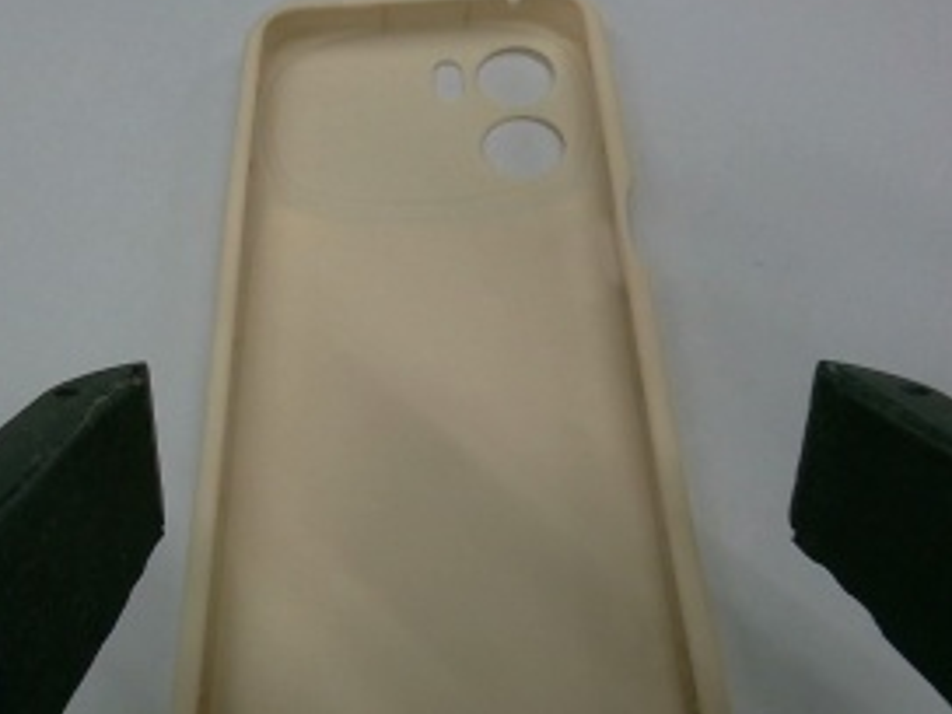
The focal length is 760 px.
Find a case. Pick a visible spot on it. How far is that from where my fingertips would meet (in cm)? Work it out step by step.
Where the fingertips would meet: pixel (471, 393), depth ≈ 11.2 cm
Case: pixel (442, 456), depth ≈ 13.6 cm
Ahead = object depth − fingertip depth = 13.6 − 11.2 = 2.4 cm
Right of the fingertips ≈ -0.3 cm
Down from the fingertips ≈ 1.3 cm
Distance = √(ahead² + right² + down²) = √(2.4² + (-0.3)² + 1.3²) = 2.7 cm
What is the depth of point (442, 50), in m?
0.182
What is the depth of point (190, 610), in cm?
12.2
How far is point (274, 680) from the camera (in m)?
0.120
